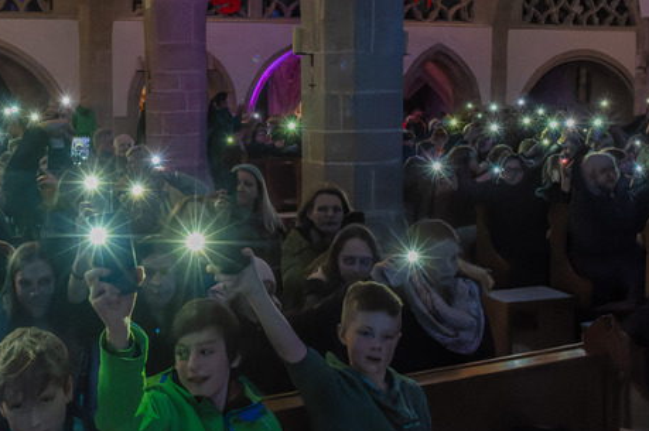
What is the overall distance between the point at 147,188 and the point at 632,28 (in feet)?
47.3

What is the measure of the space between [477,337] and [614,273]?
7.33ft

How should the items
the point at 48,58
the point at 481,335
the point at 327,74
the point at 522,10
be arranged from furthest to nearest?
the point at 522,10 > the point at 48,58 > the point at 327,74 > the point at 481,335

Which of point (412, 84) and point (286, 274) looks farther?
point (412, 84)

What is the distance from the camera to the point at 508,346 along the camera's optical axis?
5239 millimetres

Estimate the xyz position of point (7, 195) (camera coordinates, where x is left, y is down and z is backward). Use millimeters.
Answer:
(1943, -116, -4880)

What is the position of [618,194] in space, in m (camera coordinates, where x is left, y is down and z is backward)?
(-1.80, -0.14, -5.34)

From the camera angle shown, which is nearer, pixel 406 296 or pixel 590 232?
pixel 406 296

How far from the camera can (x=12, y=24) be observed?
1334 centimetres

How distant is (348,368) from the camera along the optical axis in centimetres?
256

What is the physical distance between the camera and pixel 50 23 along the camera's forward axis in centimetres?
1362

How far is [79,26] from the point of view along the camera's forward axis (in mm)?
13738

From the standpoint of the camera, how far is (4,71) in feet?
53.7

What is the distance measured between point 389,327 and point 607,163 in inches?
124

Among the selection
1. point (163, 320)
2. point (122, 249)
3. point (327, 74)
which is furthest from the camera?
point (327, 74)

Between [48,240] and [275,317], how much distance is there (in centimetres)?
122

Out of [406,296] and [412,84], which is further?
[412,84]

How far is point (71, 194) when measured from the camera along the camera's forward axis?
4525mm

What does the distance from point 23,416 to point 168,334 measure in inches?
41.4

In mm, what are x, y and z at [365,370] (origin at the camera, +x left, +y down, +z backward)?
(-118, 468, -2572)

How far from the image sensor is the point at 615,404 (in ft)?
11.2

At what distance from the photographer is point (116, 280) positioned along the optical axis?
6.60ft

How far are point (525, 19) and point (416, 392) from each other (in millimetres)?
15015
